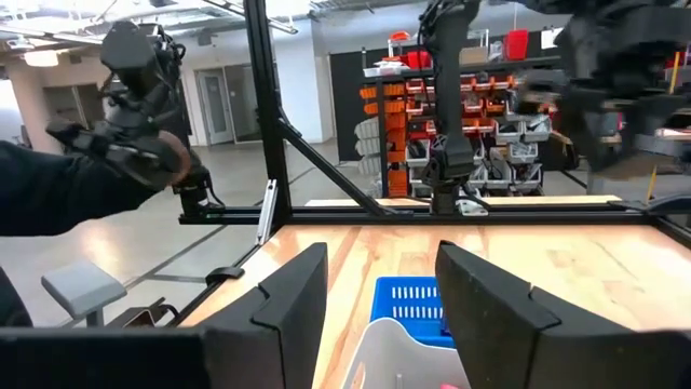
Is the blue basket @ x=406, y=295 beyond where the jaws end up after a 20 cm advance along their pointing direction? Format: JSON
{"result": true}
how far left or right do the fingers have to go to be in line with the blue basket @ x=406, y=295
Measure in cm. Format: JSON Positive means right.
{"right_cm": 6.0}
